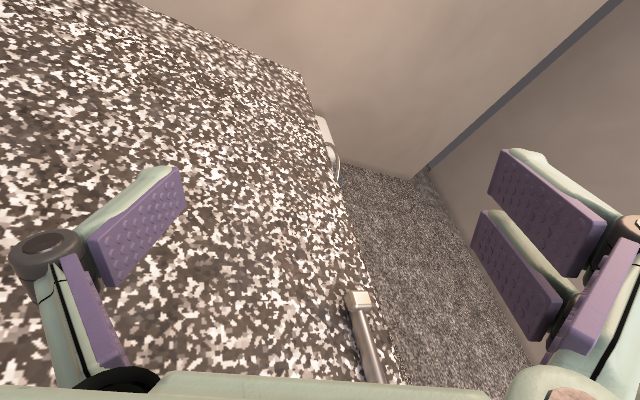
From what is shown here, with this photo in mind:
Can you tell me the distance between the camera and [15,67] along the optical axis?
10.81 inches

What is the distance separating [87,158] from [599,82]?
7.511 feet

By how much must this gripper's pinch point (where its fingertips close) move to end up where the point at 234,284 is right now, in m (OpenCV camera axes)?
(-0.074, 0.071, 0.132)

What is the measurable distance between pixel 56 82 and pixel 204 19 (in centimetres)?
104.9

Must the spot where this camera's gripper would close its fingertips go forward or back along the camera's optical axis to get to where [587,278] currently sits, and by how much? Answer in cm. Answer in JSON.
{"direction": "back", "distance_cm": 4.8}

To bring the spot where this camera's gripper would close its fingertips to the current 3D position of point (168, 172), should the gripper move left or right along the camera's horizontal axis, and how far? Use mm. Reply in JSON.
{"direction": "left", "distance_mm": 62}

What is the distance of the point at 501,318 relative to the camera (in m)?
1.879

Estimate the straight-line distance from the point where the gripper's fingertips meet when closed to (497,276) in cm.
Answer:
6.8

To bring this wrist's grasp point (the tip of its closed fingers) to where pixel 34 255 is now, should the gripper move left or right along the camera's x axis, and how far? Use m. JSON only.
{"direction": "left", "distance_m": 0.074}

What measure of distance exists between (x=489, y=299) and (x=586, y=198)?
2160 millimetres

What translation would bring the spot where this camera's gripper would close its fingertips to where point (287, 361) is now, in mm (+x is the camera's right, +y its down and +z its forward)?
(-29, 126, 117)

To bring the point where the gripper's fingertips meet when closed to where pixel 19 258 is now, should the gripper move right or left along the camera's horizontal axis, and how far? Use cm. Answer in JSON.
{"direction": "left", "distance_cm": 7.7}

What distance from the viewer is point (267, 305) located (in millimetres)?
266

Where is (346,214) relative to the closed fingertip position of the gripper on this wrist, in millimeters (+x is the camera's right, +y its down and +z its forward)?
(28, 20, 266)

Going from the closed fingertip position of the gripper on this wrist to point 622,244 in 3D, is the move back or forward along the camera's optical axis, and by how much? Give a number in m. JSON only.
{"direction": "back", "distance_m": 0.062}

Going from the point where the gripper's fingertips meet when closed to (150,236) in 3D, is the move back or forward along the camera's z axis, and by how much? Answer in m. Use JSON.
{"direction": "back", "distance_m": 0.019}

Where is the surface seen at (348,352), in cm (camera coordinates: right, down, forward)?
(2.5, 13.2, 28.1)

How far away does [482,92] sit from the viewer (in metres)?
1.773

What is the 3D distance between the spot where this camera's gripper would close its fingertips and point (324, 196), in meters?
0.264

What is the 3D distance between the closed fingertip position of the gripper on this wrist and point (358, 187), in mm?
1791
